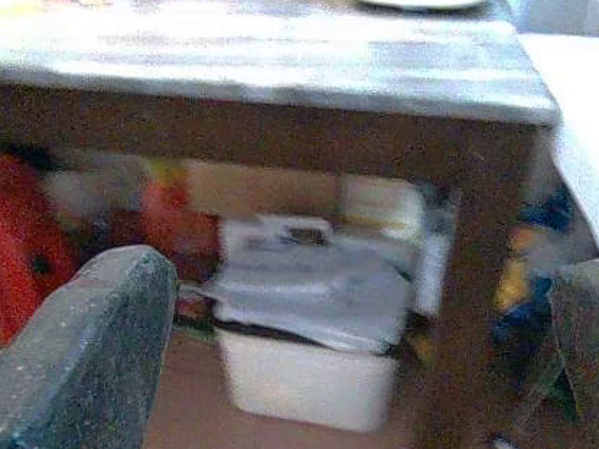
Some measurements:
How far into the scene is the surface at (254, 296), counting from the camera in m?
0.976 m

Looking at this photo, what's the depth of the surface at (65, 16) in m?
0.783 m

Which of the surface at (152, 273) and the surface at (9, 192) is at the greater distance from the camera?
the surface at (9, 192)

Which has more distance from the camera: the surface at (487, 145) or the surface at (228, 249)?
the surface at (228, 249)

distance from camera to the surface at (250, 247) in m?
1.110 m

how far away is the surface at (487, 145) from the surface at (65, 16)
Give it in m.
0.579 m

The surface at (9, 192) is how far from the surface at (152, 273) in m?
0.917 m

